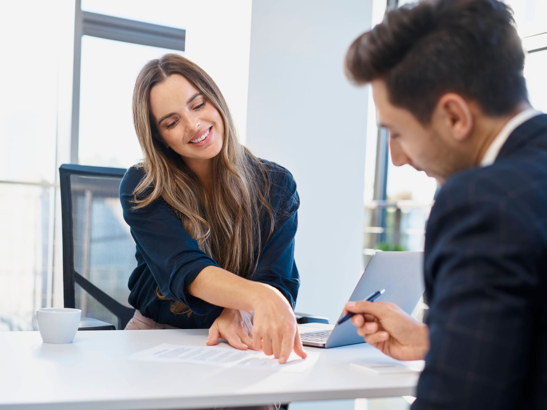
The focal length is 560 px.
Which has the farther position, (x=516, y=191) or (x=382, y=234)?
(x=382, y=234)

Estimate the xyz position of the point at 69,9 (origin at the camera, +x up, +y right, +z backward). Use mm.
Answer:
(1140, -1186, -3255)

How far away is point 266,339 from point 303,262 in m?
1.79

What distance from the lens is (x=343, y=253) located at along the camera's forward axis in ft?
9.98

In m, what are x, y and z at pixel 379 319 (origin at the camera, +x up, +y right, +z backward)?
(-0.23, 0.21, -1.10)

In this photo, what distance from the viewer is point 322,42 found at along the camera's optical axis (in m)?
2.95

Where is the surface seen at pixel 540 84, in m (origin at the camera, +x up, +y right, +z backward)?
(0.69, 1.53, -3.18)

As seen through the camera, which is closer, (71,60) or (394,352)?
(394,352)

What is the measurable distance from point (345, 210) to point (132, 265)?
53.6 inches

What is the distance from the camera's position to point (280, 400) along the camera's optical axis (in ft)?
3.02

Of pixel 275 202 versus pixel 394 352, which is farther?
pixel 275 202

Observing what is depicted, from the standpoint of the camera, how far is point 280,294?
4.08 feet

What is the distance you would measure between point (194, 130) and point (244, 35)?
1.30m

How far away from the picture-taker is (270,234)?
1.67 metres

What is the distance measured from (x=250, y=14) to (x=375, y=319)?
6.71 feet

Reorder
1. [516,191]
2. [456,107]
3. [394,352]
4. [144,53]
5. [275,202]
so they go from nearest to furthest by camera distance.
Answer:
[516,191]
[456,107]
[394,352]
[275,202]
[144,53]

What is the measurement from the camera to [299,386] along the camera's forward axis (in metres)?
0.95

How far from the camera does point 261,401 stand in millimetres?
910

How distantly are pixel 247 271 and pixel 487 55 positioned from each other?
1.06 m

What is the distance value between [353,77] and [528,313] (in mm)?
425

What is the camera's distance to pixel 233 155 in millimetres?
1763

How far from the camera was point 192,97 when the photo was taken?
1704mm

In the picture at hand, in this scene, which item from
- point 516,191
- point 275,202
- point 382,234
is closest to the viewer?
point 516,191
